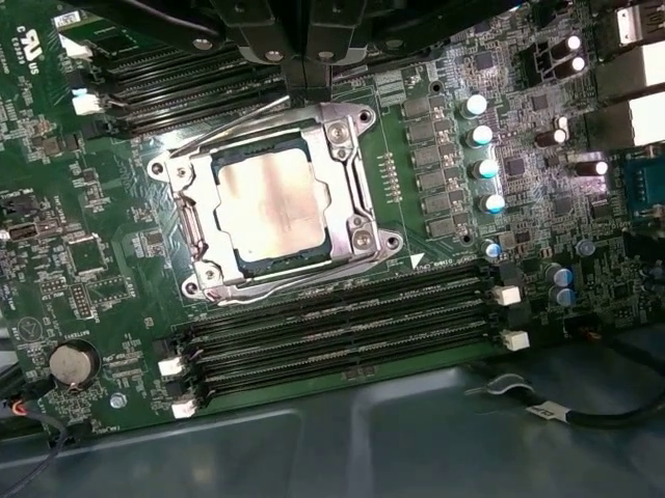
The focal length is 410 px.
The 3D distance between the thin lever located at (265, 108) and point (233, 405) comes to 138 millimetres.
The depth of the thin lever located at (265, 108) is 175 millimetres.
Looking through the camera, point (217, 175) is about 176 millimetres away.
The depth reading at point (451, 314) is 183 millimetres.
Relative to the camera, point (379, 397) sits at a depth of 185 millimetres.
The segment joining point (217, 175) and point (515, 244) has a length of 133 millimetres.
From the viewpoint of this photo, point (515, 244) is 180 millimetres away.
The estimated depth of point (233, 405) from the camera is 196 millimetres.
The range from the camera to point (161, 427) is 199 millimetres.
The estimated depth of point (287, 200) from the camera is 175 millimetres.
